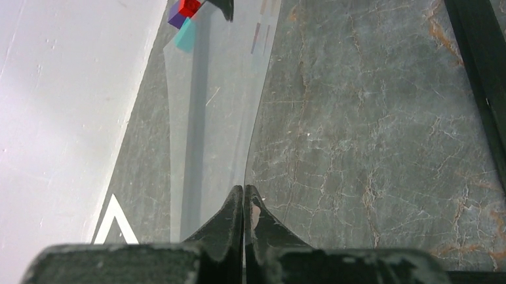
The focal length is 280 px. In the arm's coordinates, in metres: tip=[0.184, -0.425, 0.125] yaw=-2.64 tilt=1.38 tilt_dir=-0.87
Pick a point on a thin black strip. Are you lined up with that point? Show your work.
Thin black strip: at (493, 77)
Spot straight below the gripper: (347, 220)
Gap right in the picture ≈ 0.111 m
Gap up in the picture ≈ 0.062 m
Picture right, in the arm's axes = (cos(yaw), sin(yaw)) = (cos(-2.64), sin(-2.64)) = (-0.877, -0.481)
Picture up, in the arm's axes = (-sin(yaw), cos(yaw)) = (0.481, -0.877)
Move = gap right × picture right + gap up × picture up = 0.111 × (-0.877, -0.481) + 0.062 × (0.481, -0.877) = (-0.068, -0.108) m
New position = tip + move = (0.184, -0.425) + (-0.068, -0.108) = (0.116, -0.533) m
Length of the move = √((-0.068)² + (-0.108)²) = 0.128 m
Lined up (within 0.02 m)? 0.128 ≥ 0.02, so no
